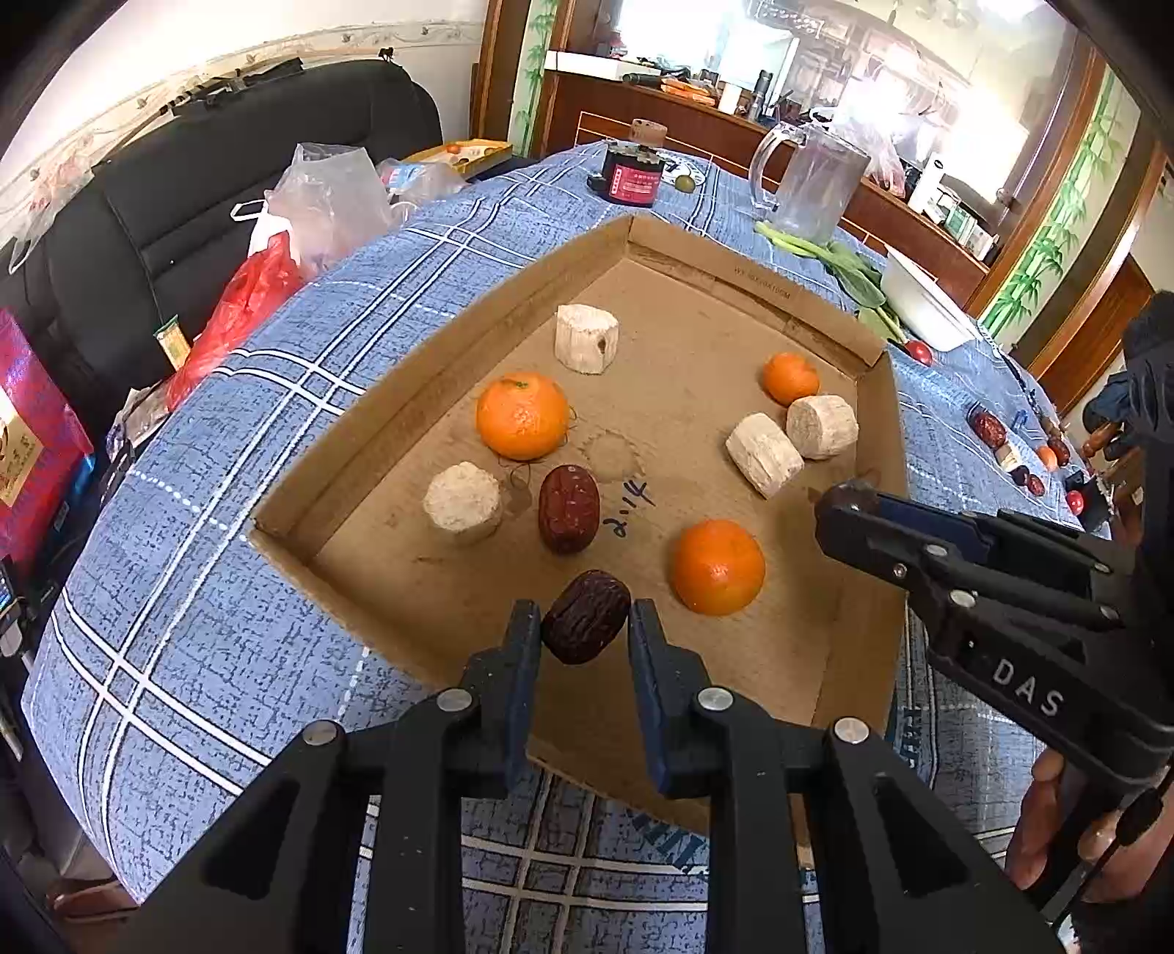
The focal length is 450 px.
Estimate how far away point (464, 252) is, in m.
0.26
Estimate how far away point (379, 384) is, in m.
0.14
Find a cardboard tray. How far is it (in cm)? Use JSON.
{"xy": [441, 381], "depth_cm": 17.7}
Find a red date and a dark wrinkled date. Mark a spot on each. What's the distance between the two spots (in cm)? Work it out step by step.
Red date: at (569, 507), depth ≈ 15.2 cm
Dark wrinkled date: at (585, 617), depth ≈ 11.7 cm
Gap in the image plane ≈ 2.9 cm
Depth gap = 15.2 − 11.7 = 3.5 cm
Straight-line distance = √(gap in the image plane² + depth gap²) = √(2.9² + 3.5²) = 4.5 cm
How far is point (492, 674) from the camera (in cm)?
8.4
